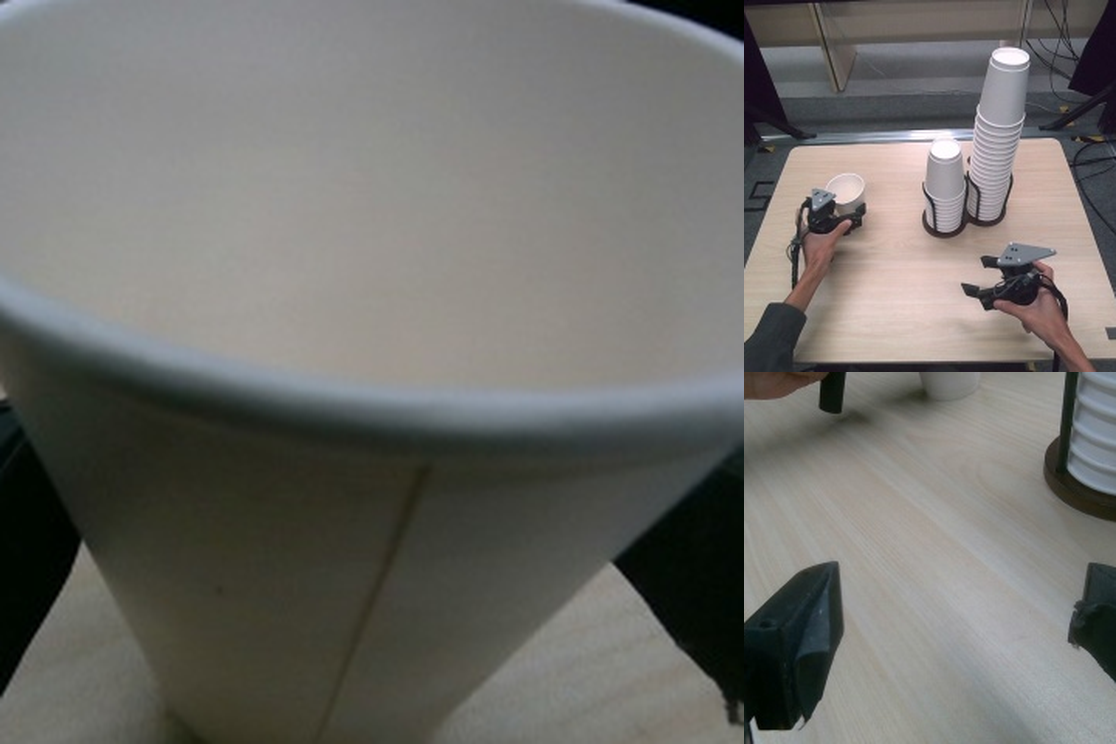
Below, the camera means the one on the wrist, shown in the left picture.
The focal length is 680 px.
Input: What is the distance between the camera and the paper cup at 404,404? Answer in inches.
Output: Roughly 1.1 in.
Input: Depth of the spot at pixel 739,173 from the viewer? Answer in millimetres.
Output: 76 mm from the camera.
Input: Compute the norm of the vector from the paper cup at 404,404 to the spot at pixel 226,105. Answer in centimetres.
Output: roughly 8.2 cm
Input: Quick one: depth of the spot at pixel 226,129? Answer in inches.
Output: Approximately 3.9 in.
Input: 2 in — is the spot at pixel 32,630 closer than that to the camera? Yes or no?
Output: no
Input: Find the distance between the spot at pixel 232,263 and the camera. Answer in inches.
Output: 4.3 in, roughly.
